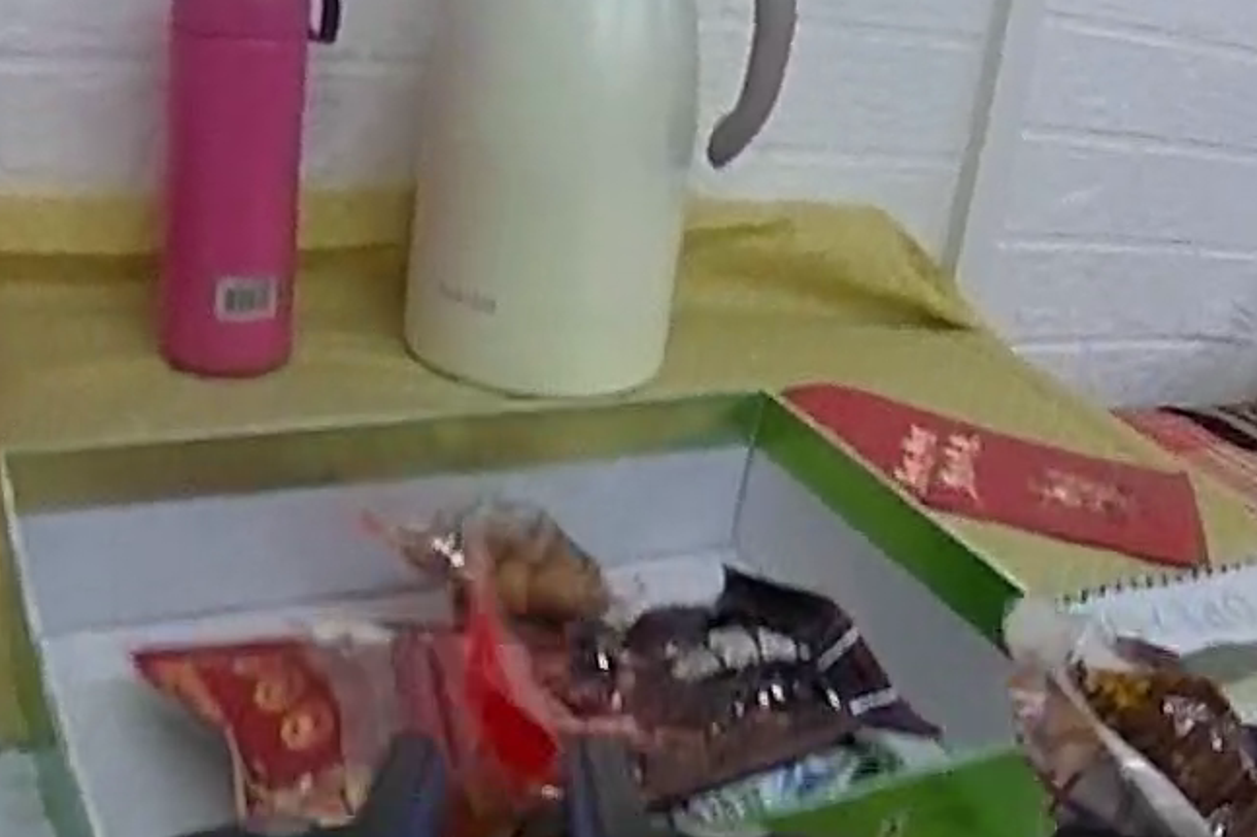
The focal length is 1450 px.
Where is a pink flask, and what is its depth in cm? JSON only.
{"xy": [234, 154], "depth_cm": 63.2}
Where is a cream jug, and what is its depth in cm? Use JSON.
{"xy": [574, 113], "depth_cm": 64.5}
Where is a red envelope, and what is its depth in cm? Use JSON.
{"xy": [1003, 472], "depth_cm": 66.6}
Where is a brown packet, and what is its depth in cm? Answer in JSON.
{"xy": [1155, 713], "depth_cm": 18.7}
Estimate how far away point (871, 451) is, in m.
0.66
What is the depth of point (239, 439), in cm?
45.5
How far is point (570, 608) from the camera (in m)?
0.44
